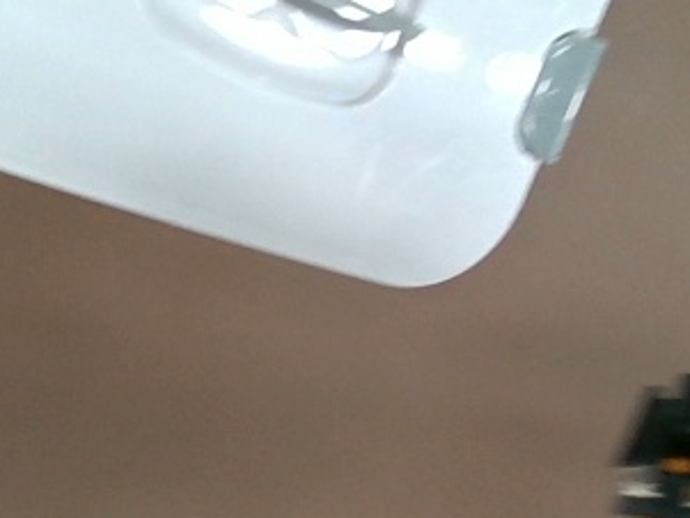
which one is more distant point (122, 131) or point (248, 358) point (248, 358)
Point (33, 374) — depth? 55.1 cm
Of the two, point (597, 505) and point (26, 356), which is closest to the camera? point (26, 356)
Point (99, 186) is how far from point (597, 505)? 57.8 cm
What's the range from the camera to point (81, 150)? 37.8 cm
